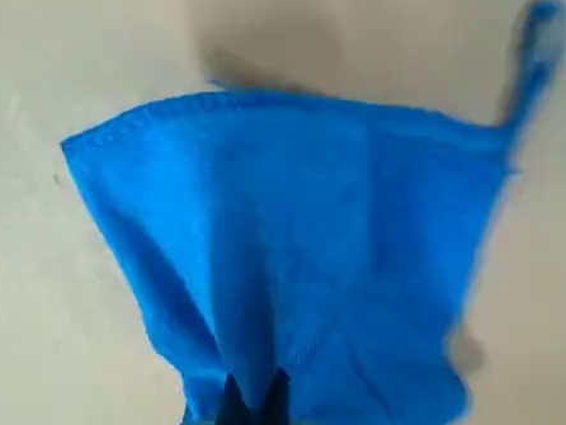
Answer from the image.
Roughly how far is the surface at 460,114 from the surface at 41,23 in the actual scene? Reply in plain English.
The estimated distance from the surface at 41,23 to the surface at 460,114 is 15.8 cm.
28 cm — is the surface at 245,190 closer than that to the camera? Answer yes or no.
Yes
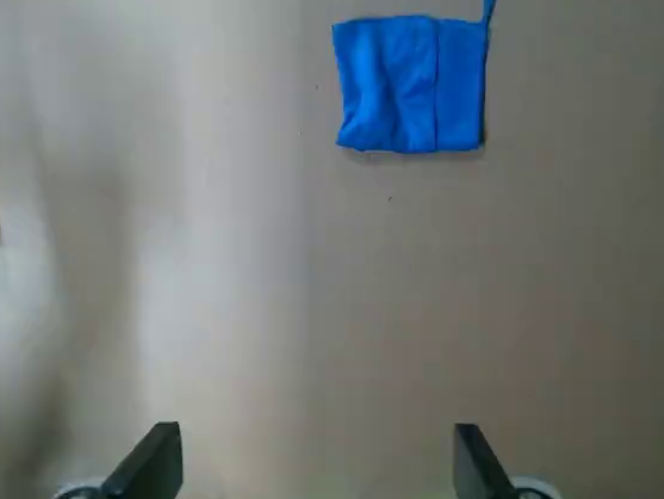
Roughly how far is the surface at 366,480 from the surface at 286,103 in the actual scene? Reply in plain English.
The estimated distance from the surface at 286,103 to the surface at 366,480 is 52.9 cm.
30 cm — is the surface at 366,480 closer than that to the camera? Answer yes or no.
No
